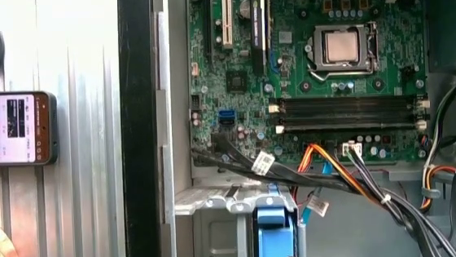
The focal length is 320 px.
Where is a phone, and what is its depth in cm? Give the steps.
Pixel: (25, 128)
Endpoints: (29, 91), (29, 164)
Size in the image = 164 - 91 = 73 px
Real size ≈ 7.7 cm
Depth = focal length * real size / size in the image = 320 * 7.7 / 73 = 33.8 cm
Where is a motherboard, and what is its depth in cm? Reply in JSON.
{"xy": [326, 50], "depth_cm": 32.8}
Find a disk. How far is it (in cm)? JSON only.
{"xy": [272, 246], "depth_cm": 19.4}
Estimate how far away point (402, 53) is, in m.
0.332
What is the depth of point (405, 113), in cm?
32.5
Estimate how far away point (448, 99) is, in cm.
32.4
